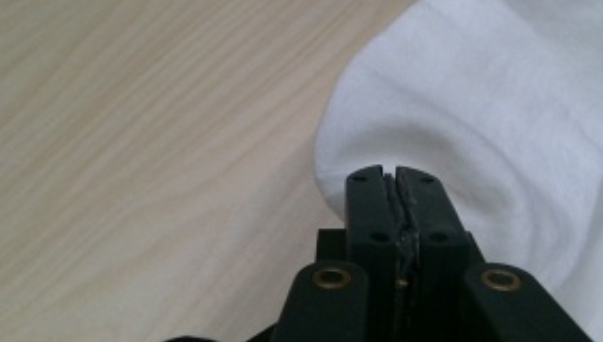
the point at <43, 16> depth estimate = 0.253 m
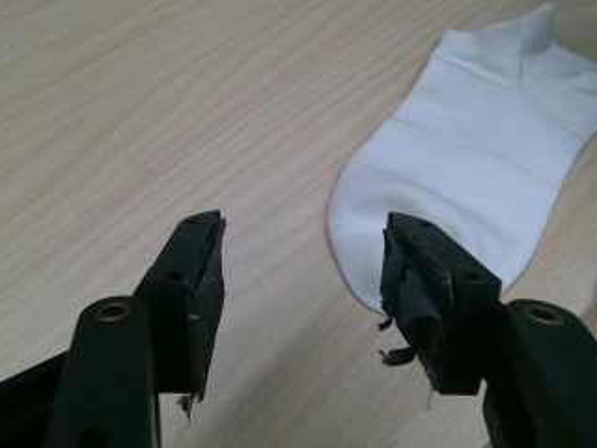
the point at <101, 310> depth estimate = 0.069 m
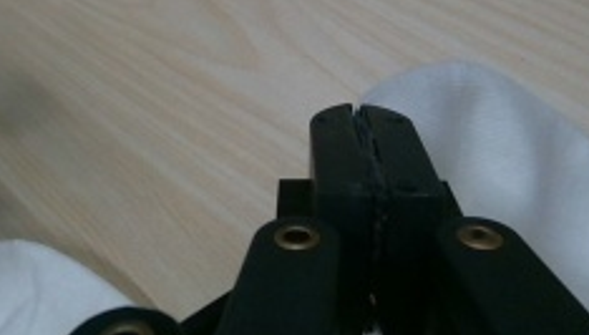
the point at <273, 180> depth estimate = 0.174 m
